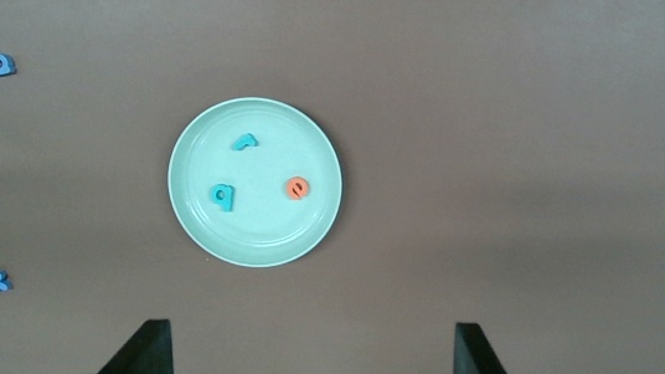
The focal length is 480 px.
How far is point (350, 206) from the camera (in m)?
0.58
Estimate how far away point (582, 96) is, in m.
0.55
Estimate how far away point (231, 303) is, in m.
0.61
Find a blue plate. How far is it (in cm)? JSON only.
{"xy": [269, 225], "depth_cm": 57.9}
